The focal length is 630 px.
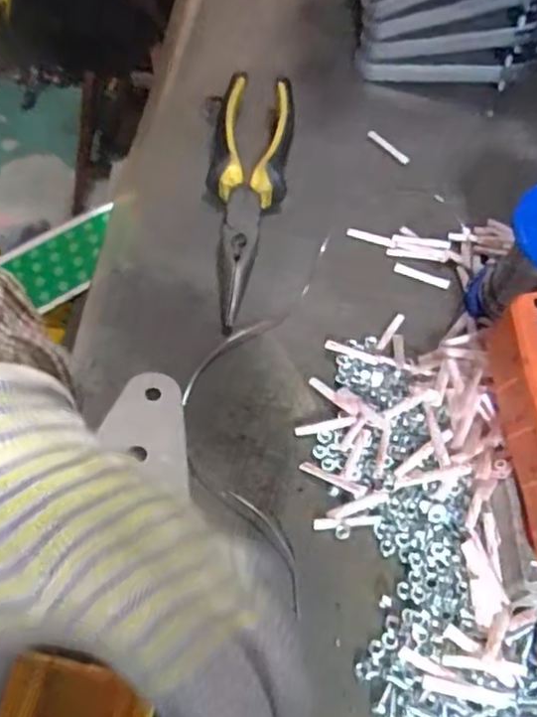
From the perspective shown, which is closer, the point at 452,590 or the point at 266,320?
the point at 452,590

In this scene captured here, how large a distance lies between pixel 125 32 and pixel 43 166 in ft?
2.12

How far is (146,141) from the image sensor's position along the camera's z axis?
16.63 inches

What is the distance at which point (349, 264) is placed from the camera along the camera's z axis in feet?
1.22

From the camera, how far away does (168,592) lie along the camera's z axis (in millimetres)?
147

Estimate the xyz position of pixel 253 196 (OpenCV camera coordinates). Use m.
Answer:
(-0.011, -0.093, 0.380)

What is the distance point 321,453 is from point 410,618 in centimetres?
8.3

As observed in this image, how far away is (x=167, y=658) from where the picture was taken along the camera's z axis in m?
0.14

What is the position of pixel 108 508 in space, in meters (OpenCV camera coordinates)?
(-0.042, 0.040, 0.158)

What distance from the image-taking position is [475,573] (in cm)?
26.6

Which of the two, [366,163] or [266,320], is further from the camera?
[366,163]

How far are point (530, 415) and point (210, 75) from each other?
0.34m

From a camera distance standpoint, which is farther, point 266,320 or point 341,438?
point 266,320

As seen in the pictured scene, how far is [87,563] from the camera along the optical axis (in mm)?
144

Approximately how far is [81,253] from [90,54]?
0.95m

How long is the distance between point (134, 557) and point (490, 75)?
1.409 feet

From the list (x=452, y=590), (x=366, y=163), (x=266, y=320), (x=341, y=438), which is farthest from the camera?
(x=366, y=163)

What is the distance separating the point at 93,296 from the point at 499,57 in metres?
0.31

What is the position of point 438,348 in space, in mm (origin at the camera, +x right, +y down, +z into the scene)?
(87, -3, 344)

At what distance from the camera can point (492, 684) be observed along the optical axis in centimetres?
24.7

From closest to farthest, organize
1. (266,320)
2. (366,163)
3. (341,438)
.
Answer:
1. (341,438)
2. (266,320)
3. (366,163)

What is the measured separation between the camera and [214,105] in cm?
44.8

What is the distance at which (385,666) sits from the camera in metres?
0.25
